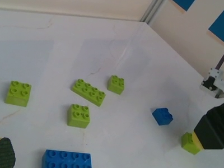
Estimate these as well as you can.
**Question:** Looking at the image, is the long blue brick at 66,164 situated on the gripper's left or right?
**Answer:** left

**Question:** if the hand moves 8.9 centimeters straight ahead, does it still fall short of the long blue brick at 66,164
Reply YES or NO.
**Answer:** YES

